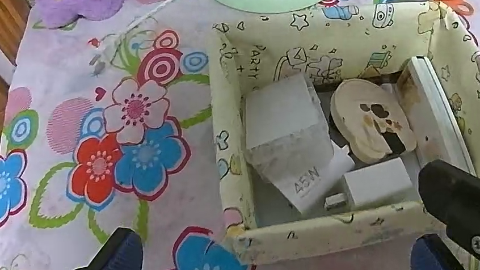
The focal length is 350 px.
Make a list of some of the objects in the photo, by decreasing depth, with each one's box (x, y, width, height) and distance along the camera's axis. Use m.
white small box: [344, 158, 69, 52], 0.234 m
white small box: [245, 74, 89, 110], 0.222 m

